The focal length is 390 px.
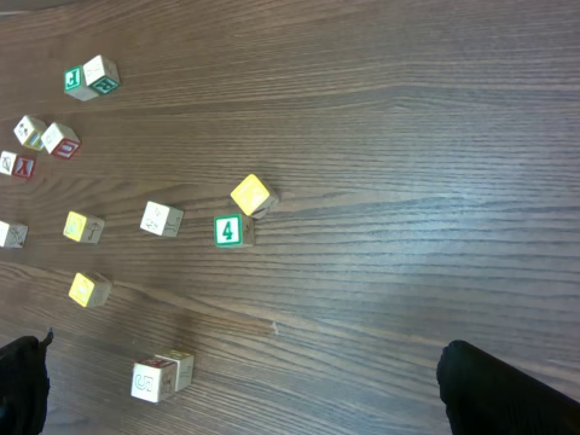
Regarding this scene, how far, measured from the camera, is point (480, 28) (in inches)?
13.94

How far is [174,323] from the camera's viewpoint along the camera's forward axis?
1.353ft

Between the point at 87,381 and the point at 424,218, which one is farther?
the point at 87,381

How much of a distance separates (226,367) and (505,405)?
348 mm

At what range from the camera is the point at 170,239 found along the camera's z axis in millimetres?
427

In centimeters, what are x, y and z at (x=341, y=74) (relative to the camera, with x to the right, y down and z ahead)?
(4.9, -14.0, 38.8)

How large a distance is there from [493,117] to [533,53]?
0.196 ft

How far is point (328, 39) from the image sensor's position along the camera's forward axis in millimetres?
397

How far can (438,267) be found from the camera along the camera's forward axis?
34.1 centimetres

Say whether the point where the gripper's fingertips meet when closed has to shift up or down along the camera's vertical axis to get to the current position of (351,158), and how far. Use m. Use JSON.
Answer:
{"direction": "up", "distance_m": 0.089}

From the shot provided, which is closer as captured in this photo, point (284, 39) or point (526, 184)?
point (526, 184)

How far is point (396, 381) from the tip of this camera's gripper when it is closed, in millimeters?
284

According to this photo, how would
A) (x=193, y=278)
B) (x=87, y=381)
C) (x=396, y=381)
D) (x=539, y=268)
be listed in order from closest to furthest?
1. (x=539, y=268)
2. (x=396, y=381)
3. (x=193, y=278)
4. (x=87, y=381)

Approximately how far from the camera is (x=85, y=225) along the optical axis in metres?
0.431

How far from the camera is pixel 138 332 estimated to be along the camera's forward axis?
1.395 ft

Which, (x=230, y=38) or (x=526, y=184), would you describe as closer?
(x=526, y=184)

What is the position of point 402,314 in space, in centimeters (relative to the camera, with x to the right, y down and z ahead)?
(9.5, 8.3, 34.5)

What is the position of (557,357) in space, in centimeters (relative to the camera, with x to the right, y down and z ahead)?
(19.7, 10.3, 30.9)

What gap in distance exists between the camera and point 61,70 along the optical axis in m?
0.517

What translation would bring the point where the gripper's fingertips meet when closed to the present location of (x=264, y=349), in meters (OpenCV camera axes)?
(-0.016, 0.093, 0.284)

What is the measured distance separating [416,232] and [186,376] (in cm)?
26.2

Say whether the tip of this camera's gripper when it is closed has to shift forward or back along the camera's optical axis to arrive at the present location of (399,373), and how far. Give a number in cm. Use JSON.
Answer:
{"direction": "forward", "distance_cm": 24.5}

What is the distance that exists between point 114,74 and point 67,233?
20.5cm

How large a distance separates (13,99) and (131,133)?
0.242 meters

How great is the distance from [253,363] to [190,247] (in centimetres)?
13.7

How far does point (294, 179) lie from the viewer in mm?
390

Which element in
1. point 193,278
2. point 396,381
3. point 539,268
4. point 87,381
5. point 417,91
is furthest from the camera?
point 87,381
